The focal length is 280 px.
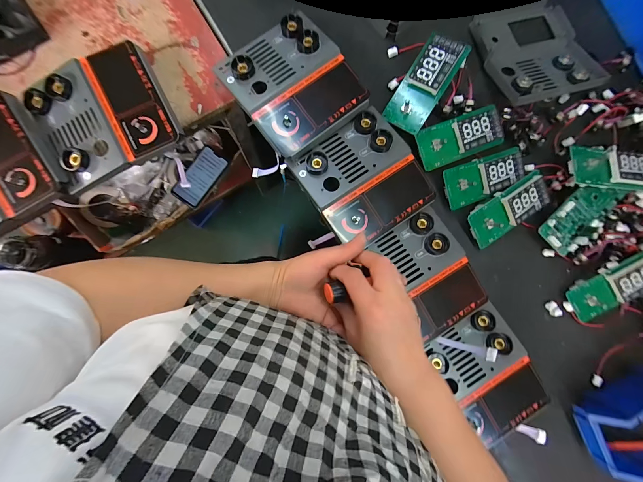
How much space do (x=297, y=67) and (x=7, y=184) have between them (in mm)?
401

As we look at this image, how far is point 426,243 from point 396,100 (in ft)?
0.701

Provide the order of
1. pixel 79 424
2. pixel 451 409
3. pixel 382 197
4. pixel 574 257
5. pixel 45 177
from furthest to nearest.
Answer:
1. pixel 382 197
2. pixel 574 257
3. pixel 45 177
4. pixel 451 409
5. pixel 79 424

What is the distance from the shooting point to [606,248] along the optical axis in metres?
0.458

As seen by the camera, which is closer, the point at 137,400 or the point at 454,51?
the point at 137,400

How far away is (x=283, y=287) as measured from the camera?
29.1cm

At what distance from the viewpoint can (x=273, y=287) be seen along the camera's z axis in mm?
288

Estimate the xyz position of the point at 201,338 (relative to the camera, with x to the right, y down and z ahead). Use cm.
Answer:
(-6.6, 5.4, 15.7)

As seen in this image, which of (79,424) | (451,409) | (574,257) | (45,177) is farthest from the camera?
(574,257)

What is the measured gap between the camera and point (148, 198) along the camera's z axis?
2.590ft

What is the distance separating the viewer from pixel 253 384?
0.144 metres

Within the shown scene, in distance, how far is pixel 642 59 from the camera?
0.490 m

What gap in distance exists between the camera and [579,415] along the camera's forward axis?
429 millimetres

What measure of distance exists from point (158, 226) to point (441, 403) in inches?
29.46

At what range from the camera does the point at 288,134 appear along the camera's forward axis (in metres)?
0.380

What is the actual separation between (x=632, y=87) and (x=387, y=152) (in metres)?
0.449

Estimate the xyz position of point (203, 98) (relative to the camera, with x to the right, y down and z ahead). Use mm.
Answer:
(-178, -214, 427)

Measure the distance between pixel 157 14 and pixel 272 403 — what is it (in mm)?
552

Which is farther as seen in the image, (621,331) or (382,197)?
(382,197)

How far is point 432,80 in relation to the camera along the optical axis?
1.291 ft

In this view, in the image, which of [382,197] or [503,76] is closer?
[503,76]

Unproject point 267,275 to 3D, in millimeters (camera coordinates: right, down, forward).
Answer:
(-54, 35, 288)

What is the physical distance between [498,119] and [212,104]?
0.432m
